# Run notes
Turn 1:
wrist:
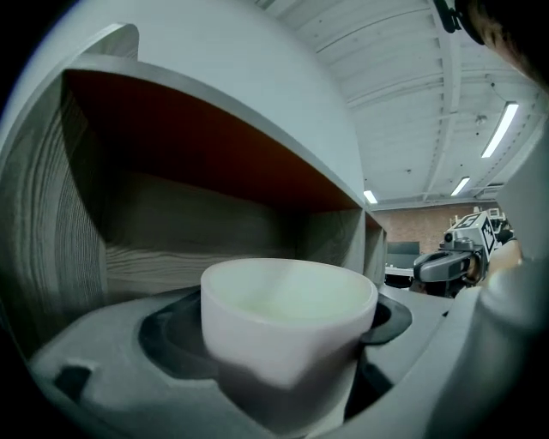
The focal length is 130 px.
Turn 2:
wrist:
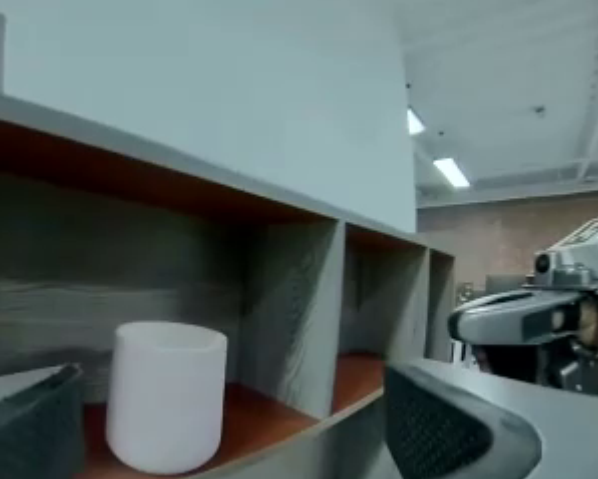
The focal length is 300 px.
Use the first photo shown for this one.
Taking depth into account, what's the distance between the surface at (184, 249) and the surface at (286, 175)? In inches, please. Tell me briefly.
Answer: Roughly 5.7 inches.
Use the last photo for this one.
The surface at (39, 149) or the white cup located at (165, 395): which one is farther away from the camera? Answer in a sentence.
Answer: The white cup located at (165, 395) is farther.
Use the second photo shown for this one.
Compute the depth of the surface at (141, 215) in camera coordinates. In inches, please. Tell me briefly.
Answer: Around 10.8 inches.
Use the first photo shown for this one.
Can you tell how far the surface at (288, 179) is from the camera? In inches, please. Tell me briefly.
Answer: Approximately 4.6 inches.
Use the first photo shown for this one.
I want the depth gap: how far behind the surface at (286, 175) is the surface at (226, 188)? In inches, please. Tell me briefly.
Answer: 1.7 inches behind.
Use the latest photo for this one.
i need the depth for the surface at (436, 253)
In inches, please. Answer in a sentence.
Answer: That's 26.1 inches.
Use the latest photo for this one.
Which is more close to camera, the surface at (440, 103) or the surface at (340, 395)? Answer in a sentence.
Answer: The surface at (340, 395) is closest.
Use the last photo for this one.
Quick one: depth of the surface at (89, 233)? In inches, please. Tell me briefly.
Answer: 9.1 inches, roughly.
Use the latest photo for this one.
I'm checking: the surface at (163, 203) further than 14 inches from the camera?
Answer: no
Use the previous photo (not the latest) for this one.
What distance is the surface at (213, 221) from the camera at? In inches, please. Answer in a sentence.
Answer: It's about 6.5 inches away.
